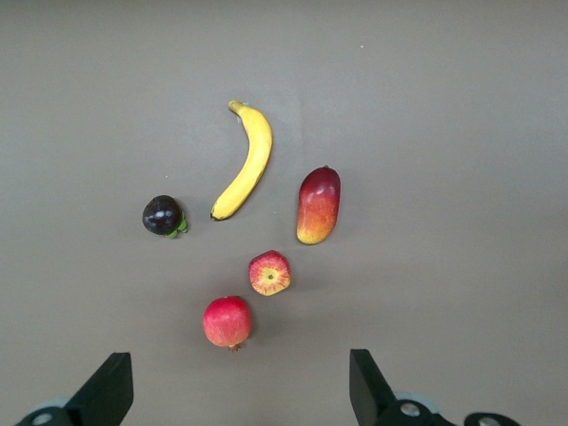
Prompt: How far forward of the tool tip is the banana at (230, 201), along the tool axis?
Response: 41.6 centimetres along the approach axis.

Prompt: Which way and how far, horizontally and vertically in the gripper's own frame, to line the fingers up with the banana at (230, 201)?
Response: It's 4.6 centimetres left and 5.5 centimetres up.

